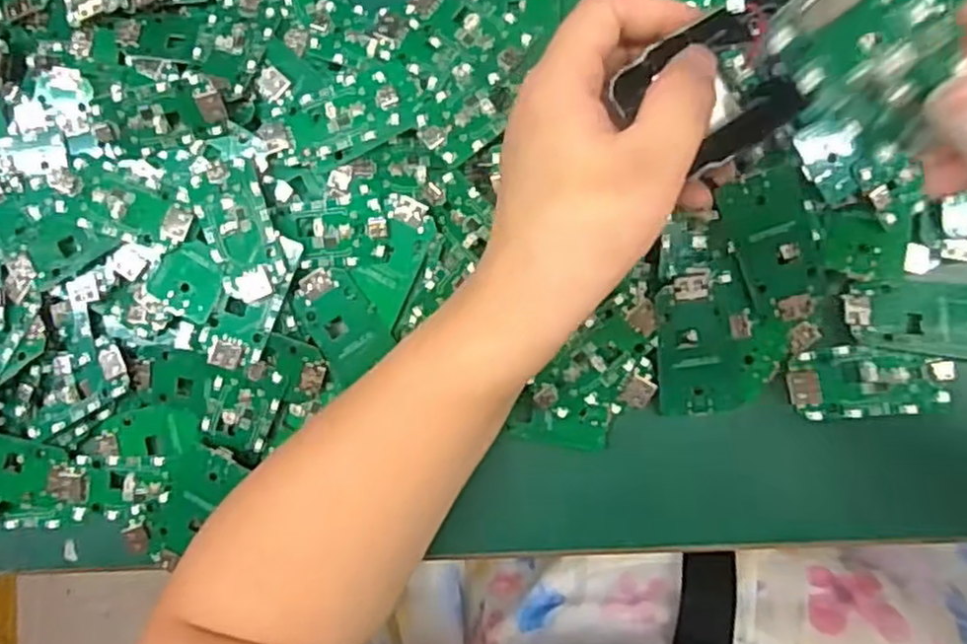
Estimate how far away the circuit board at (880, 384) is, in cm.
30.5
